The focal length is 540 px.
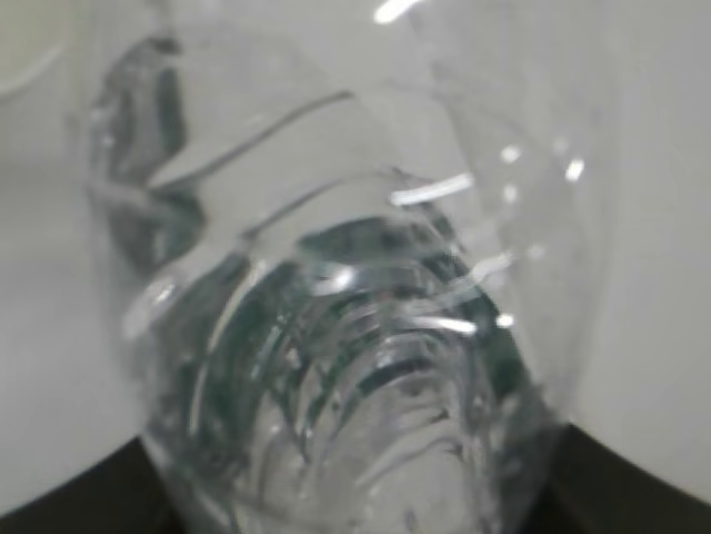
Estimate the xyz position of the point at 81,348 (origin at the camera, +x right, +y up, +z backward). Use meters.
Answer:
(-0.109, -0.040, -0.217)

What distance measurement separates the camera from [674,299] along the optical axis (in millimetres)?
368

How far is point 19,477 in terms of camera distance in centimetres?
19.1

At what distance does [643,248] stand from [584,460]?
338 millimetres

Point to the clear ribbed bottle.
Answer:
(334, 335)

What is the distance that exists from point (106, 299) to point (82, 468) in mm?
65

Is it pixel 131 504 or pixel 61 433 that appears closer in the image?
pixel 131 504

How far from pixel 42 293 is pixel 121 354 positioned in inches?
1.53

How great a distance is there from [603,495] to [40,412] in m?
0.202

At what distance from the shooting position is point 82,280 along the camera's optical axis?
0.225 metres

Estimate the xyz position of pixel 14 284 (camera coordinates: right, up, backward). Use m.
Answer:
(-0.129, -0.014, -0.206)

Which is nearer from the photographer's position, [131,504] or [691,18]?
[131,504]

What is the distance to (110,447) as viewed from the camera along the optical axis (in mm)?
215

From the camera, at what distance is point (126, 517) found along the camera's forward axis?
0.201 ft

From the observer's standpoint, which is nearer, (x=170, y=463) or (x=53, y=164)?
(x=170, y=463)

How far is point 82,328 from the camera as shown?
0.720 ft

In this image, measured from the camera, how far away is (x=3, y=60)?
0.736 ft

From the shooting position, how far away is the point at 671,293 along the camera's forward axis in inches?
14.49
